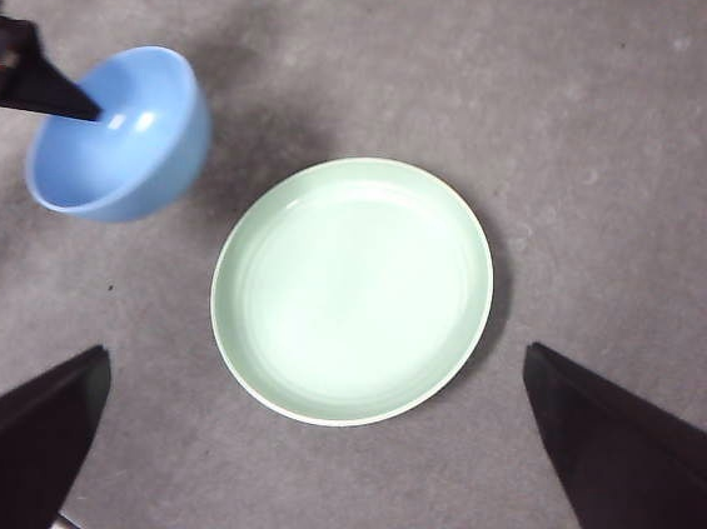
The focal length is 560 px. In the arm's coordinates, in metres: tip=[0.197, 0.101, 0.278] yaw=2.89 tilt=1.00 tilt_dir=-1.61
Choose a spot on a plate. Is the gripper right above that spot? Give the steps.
Plate: pixel (353, 287)
Spot straight below the gripper: (452, 516)
Error right in the picture ≈ -0.051 m
Error up in the picture ≈ 0.150 m
Picture right, in the arm's axes = (cos(yaw), sin(yaw)) = (cos(2.89), sin(2.89)) = (-0.969, 0.249)
Picture up, in the arm's axes = (-sin(yaw), cos(yaw)) = (-0.249, -0.969)
Move = error right × picture right + error up × picture up = -0.051 × (-0.969, 0.249) + 0.150 × (-0.249, -0.969) = (0.012, -0.158) m
Target = tip + move = (0.197, 0.101) + (0.012, -0.158) = (0.209, -0.057) m
Distance to move = √(0.012² + (-0.158)²) = 0.158 m
Lined up (within 0.02 m)? 0.158 ≥ 0.02, so no
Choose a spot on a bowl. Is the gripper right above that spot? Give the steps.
Bowl: pixel (125, 135)
Spot straight below the gripper: (452, 516)
Error right in the picture ≈ -0.204 m
Error up in the picture ≈ 0.254 m
Picture right, in the arm's axes = (cos(yaw), sin(yaw)) = (cos(2.89), sin(2.89)) = (-0.969, 0.249)
Picture up, in the arm's axes = (-sin(yaw), cos(yaw)) = (-0.249, -0.969)
Move = error right × picture right + error up × picture up = -0.204 × (-0.969, 0.249) + 0.254 × (-0.249, -0.969) = (0.134, -0.297) m
Target = tip + move = (0.197, 0.101) + (0.134, -0.297) = (0.331, -0.196) m
Distance to move = √(0.134² + (-0.297)²) = 0.326 m
Lined up (within 0.02 m)? 0.326 ≥ 0.02, so no
